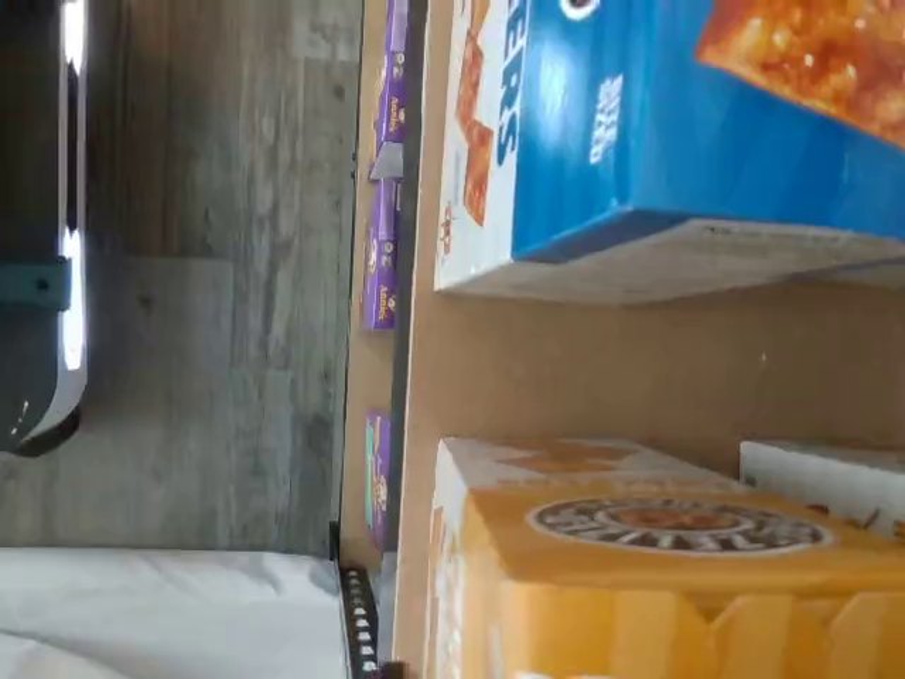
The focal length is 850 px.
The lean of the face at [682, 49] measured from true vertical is 68°.
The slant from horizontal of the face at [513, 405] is 0°.
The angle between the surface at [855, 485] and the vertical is 3°.
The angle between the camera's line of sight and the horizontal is 78°.
